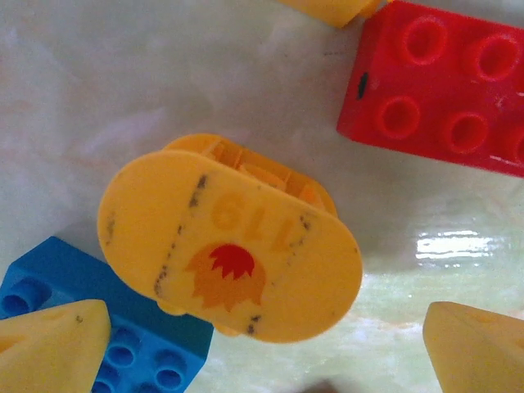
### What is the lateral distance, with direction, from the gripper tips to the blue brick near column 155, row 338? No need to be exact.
Left 3 cm

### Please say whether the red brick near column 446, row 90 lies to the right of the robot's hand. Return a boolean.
True

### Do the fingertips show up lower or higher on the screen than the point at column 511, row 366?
Higher

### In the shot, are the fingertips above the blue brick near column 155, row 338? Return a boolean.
True

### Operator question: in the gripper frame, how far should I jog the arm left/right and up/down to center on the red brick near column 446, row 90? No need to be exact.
Right 4 cm, up 6 cm

